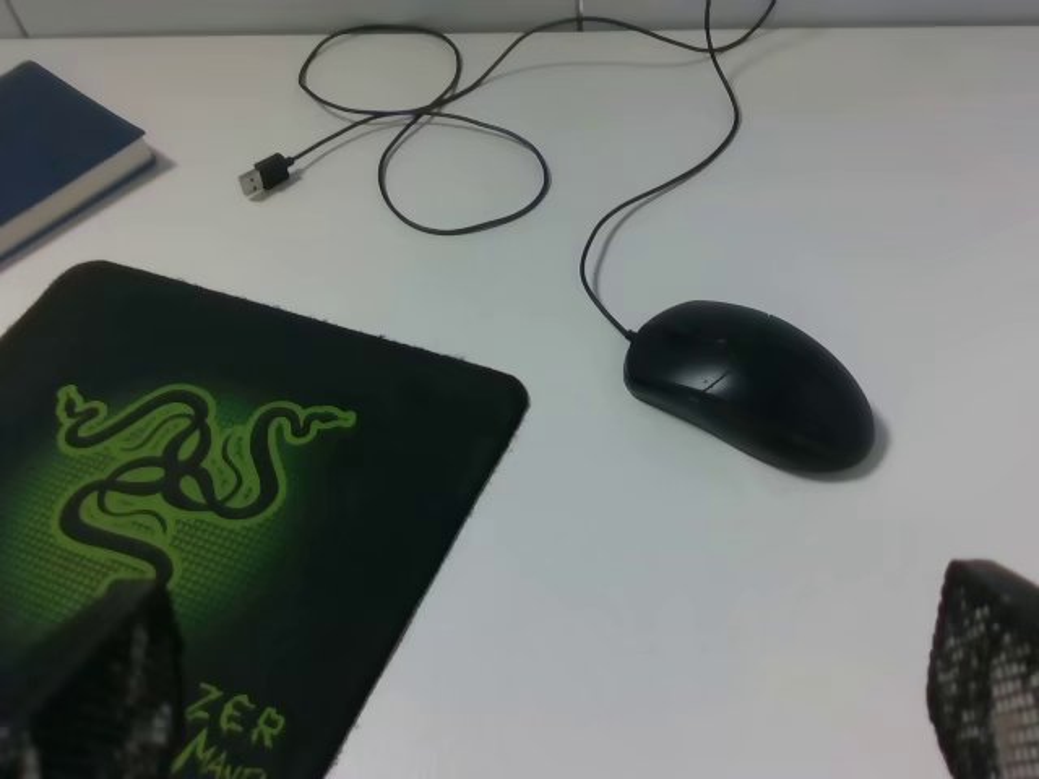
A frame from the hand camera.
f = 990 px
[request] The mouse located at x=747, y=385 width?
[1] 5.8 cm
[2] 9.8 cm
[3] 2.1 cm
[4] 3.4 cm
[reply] 1
